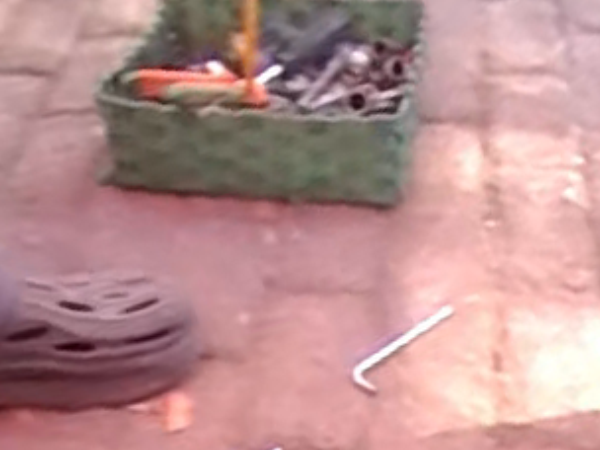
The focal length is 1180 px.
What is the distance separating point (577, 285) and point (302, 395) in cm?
29.4

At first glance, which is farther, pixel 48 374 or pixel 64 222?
pixel 64 222

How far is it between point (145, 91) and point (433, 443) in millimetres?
477

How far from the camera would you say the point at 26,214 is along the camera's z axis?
123.1cm

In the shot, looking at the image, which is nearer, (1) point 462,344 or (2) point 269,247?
(1) point 462,344

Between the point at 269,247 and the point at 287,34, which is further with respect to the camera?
the point at 287,34

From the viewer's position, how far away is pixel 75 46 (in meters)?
1.561

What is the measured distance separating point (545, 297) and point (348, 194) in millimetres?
229

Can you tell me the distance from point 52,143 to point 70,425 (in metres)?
0.457

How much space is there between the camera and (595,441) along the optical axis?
0.933 m

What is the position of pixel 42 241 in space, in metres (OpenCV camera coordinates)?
(-0.258, 0.017, 1.187)

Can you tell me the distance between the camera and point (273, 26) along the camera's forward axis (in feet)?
4.465

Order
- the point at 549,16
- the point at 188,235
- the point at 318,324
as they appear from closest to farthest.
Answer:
the point at 318,324, the point at 188,235, the point at 549,16

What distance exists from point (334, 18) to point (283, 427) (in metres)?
0.577

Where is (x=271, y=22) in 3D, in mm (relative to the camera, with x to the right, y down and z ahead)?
(-33, -230, 1360)

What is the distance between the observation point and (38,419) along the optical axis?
3.211ft

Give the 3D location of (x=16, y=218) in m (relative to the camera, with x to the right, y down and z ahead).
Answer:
(-0.292, -0.007, 1.224)

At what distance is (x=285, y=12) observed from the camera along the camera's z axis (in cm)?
136.7

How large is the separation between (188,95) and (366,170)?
193 mm

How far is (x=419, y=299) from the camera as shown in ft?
3.554

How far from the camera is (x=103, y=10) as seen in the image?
67.66 inches

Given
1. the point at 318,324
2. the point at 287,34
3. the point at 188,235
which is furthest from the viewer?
the point at 287,34

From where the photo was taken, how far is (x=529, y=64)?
4.767ft
